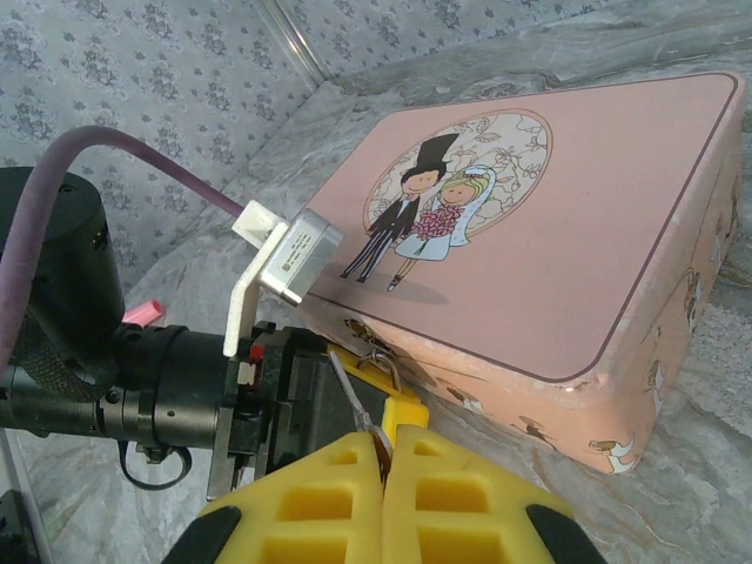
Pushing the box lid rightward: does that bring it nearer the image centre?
no
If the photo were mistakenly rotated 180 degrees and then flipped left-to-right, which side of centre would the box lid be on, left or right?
right
